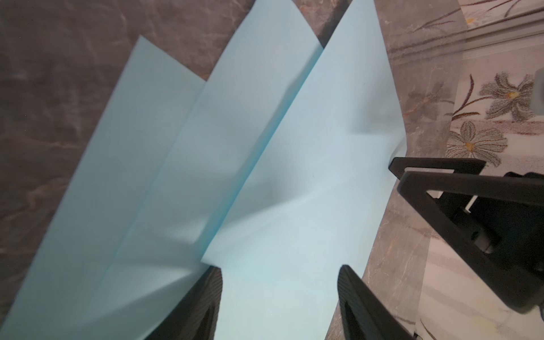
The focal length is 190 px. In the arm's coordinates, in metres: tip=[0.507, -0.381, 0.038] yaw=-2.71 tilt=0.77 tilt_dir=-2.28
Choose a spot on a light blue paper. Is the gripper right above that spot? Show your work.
Light blue paper: pixel (157, 89)
Where the gripper would land: (253, 256)
Gap right in the picture ≈ -0.040 m
Gap up in the picture ≈ 0.080 m
Picture right, in the arm's axes = (cos(yaw), sin(yaw)) = (cos(-2.71), sin(-2.71)) = (-0.908, -0.418)
Picture up, in the arm's axes = (-sin(yaw), cos(yaw)) = (0.418, -0.908)
Move = gap right × picture right + gap up × picture up = -0.040 × (-0.908, -0.418) + 0.080 × (0.418, -0.908) = (0.070, -0.056) m
Goal = tip + move = (0.507, -0.381) + (0.070, -0.056) = (0.577, -0.437) m
Distance to move = √(0.070² + (-0.056)²) = 0.090 m
Lined up (within 0.02 m)? 0.090 ≥ 0.02, so no
